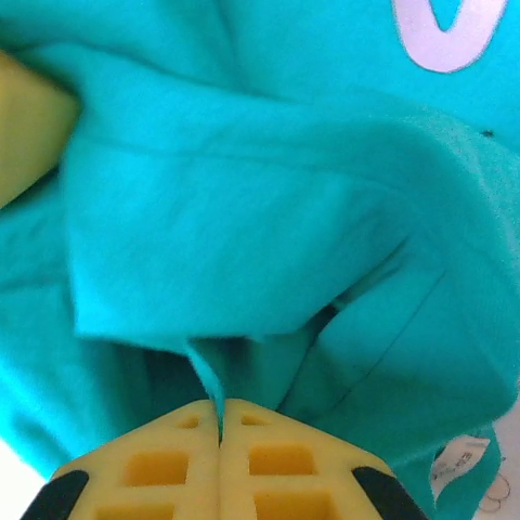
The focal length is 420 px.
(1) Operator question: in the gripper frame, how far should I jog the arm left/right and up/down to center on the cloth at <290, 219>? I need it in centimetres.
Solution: right by 1.6 centimetres and up by 4.0 centimetres
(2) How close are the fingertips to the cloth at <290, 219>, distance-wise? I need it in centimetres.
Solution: 4.8 centimetres
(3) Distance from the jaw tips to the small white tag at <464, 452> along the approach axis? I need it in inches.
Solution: 1.2 inches
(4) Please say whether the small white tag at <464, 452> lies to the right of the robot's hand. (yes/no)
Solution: yes
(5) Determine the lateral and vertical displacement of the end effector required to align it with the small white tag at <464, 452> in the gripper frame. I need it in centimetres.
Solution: right by 8.3 centimetres and down by 4.6 centimetres
